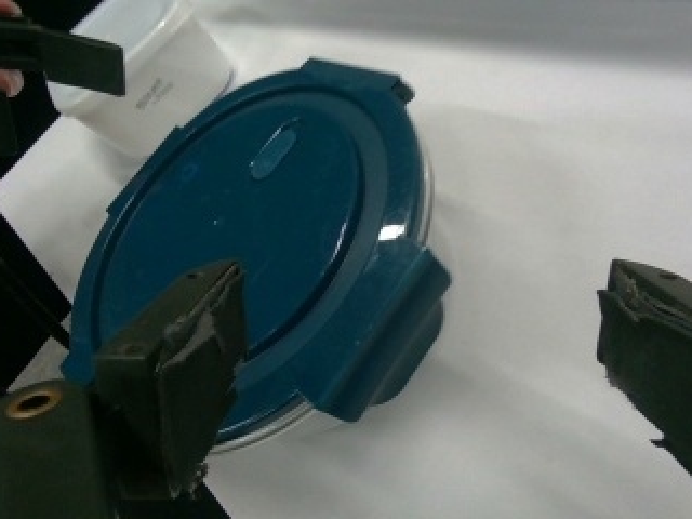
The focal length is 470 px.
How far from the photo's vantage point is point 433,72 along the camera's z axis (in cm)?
25.6

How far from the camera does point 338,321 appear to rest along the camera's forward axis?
0.13 meters

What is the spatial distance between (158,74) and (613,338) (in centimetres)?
32.4

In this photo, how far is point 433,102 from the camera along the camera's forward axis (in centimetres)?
24.6

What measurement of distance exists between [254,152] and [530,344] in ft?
0.41

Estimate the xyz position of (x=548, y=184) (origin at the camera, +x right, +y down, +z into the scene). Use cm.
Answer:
(8.5, -3.1, 19.1)

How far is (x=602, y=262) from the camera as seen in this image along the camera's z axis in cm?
16.6

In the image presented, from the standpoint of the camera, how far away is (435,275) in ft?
0.42

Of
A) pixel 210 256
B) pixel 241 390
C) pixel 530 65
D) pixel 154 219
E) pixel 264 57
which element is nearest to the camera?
pixel 241 390

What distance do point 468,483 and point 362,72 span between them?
150 mm

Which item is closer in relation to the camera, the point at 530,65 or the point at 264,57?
the point at 530,65

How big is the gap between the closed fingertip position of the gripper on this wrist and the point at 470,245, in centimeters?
9.3

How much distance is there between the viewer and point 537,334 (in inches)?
6.56

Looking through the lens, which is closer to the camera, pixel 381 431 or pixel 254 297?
pixel 254 297

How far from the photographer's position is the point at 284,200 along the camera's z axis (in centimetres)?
15.8

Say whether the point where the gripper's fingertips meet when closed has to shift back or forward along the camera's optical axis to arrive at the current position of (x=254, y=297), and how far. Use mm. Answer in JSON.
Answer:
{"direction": "forward", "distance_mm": 33}

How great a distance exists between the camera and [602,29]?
213 mm

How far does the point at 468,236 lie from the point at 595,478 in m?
0.10

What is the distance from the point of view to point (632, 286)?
81mm

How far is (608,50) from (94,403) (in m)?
0.24

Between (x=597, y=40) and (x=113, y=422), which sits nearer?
(x=113, y=422)

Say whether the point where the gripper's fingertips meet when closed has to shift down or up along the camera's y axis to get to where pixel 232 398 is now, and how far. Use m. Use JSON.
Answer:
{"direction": "down", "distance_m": 0.019}

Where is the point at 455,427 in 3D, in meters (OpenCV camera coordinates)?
(0.039, 0.060, 0.166)

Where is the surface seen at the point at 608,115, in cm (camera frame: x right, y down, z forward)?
(11.2, -6.1, 19.2)

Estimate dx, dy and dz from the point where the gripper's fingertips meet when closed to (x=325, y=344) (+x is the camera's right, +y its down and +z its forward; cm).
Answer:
(-2.3, 1.6, 1.5)

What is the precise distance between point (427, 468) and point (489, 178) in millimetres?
124

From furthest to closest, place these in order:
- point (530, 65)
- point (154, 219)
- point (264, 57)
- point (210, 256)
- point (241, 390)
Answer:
point (264, 57) → point (530, 65) → point (154, 219) → point (210, 256) → point (241, 390)
